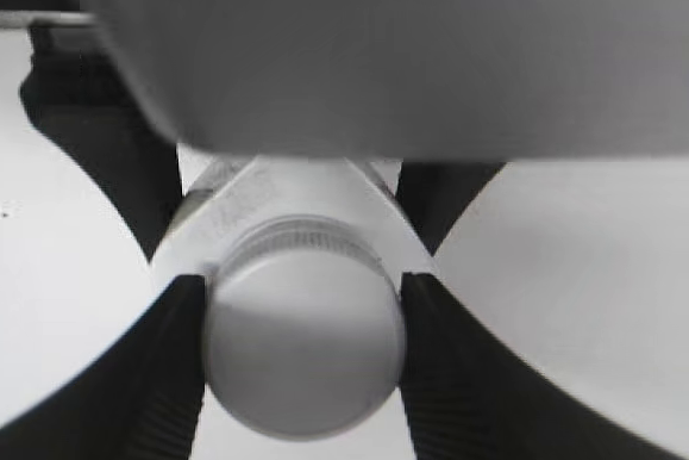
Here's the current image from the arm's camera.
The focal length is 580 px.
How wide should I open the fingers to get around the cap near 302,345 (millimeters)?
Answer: Approx. 36 mm.
